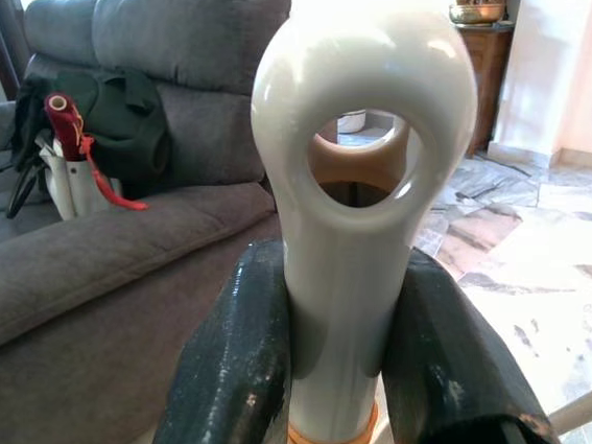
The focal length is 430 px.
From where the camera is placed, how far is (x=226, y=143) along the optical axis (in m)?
0.824

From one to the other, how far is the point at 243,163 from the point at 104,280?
0.341m

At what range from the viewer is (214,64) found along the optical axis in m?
0.812

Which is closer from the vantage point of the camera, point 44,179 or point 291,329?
point 291,329

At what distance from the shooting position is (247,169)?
2.822 ft

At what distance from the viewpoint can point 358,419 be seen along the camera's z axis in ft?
0.317

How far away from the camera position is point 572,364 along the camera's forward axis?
1086mm

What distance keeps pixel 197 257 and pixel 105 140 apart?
0.268 m

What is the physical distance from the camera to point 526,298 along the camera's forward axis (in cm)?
132.6

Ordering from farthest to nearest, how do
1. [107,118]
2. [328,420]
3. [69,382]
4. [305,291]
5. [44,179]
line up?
[44,179] > [107,118] > [69,382] > [328,420] > [305,291]

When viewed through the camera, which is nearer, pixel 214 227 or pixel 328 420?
pixel 328 420

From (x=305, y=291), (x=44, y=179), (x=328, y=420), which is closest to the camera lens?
(x=305, y=291)

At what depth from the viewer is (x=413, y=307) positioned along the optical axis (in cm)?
7.5

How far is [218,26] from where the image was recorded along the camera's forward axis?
2.615 feet

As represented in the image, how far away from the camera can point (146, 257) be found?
701 millimetres

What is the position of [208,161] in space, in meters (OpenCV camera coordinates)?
(-0.171, -0.118, 0.836)

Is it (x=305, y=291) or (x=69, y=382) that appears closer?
(x=305, y=291)

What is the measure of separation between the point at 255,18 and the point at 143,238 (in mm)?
452

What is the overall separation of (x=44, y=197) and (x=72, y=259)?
1.556 feet

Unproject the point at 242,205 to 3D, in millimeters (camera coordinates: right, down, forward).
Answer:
(-104, -33, 835)

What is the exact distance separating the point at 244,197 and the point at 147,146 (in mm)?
202

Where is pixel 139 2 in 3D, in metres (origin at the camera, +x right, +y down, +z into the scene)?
(-0.339, -0.475, 0.930)

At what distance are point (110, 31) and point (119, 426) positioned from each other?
0.893 m
